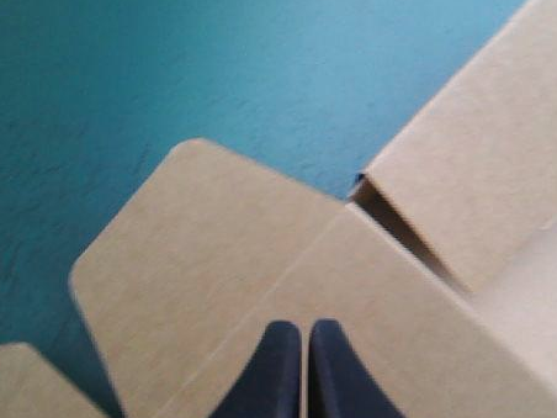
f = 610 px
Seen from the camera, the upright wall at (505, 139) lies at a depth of 12 inches.
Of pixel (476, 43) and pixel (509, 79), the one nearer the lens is pixel (509, 79).
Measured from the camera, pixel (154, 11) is 18 inches away.
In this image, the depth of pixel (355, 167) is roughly 17 inches.
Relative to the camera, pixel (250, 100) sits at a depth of 17 inches.
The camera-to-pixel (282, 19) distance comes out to 18 inches.
